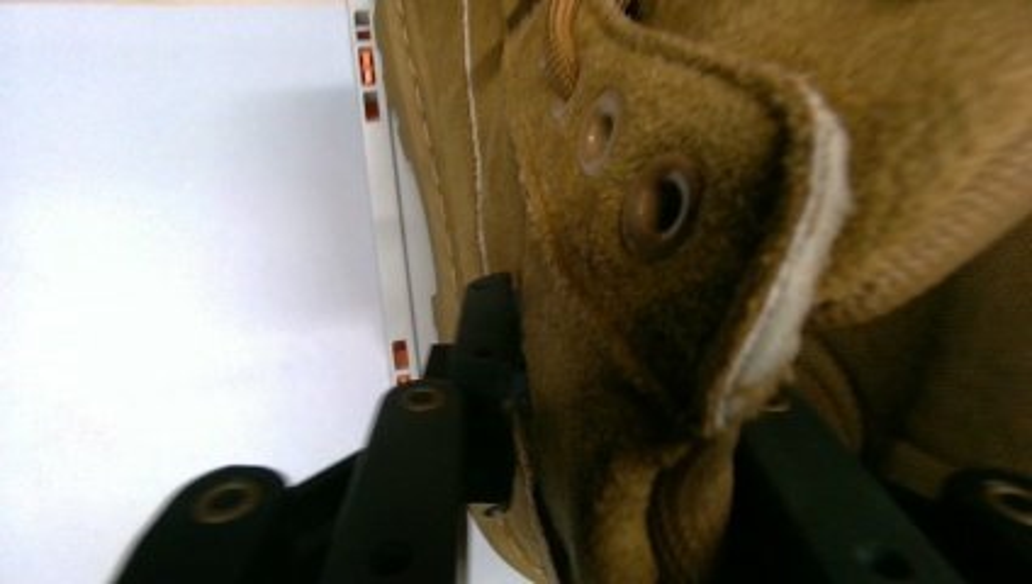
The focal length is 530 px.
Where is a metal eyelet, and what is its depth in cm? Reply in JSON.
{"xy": [665, 195], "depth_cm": 5.9}
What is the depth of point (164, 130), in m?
0.313
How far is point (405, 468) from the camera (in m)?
0.062
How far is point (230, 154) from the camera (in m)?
0.321
